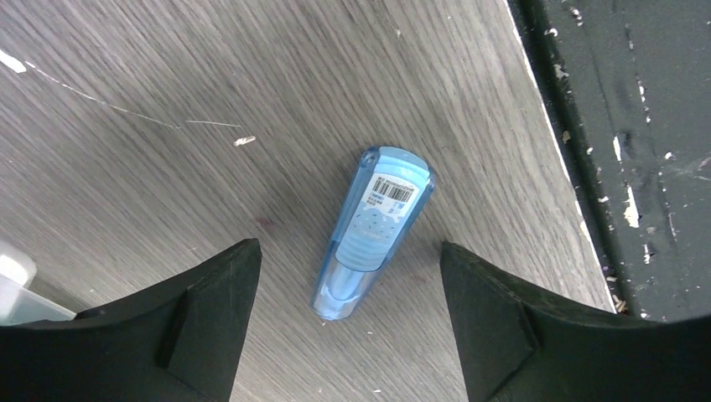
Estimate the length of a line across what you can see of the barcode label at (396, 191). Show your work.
Physical span ≈ 1.3 cm
Edges: (374, 184), (410, 196)
Span in pixels = √((410 − 374)² + (196 − 184)²) = 38 px
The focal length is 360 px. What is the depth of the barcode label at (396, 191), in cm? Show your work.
Distance = focal length × physical span / span in pixels = 360 × 1.3 / 38 = 12.3 cm
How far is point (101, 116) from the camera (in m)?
0.131
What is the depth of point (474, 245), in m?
0.150
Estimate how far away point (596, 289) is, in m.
0.157
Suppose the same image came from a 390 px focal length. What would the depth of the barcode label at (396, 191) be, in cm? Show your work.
Distance = focal length × physical span / span in pixels = 390 × 1.3 / 38 = 13.3 cm
